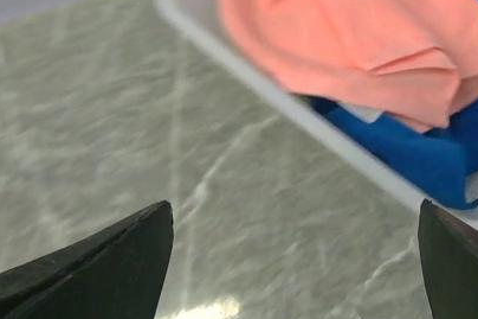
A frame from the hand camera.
closer_to_gripper the royal blue towel near x=435, y=160 vs the salmon-pink towel near x=336, y=2: The royal blue towel.
